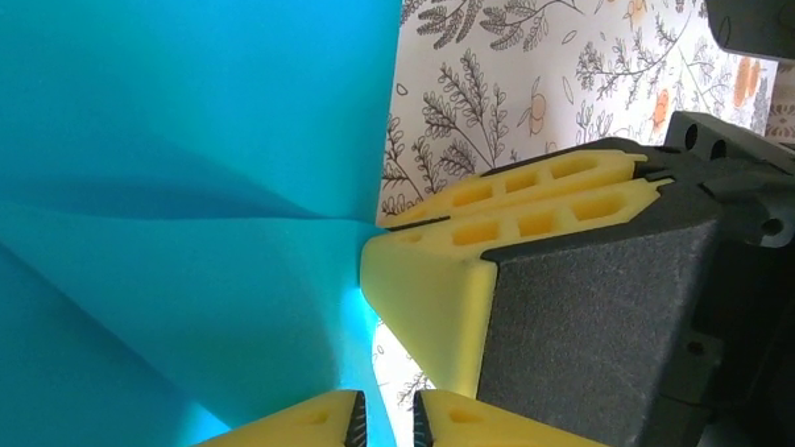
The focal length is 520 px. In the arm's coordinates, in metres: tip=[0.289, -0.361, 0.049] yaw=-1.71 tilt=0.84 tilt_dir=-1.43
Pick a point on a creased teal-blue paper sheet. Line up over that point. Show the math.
Creased teal-blue paper sheet: pixel (172, 116)
Spot straight below the gripper: (297, 361)
Offset right in the image ≈ -0.021 m
Offset up in the image ≈ 0.053 m
Image right, in the arm's axes = (cos(yaw), sin(yaw)) = (cos(-1.71), sin(-1.71)) = (-0.139, -0.990)
Image up, in the arm's axes = (-sin(yaw), cos(yaw)) = (0.990, -0.139)
Move = offset right × image right + offset up × image up = -0.021 × (-0.139, -0.990) + 0.053 × (0.990, -0.139) = (0.055, 0.013) m
Target = tip + move = (0.289, -0.361) + (0.055, 0.013) = (0.344, -0.348) m
Length of the move = √(0.055² + 0.013²) = 0.057 m
Lined up to begin with (within 0.02 m)? 0.057 ≥ 0.02, so no
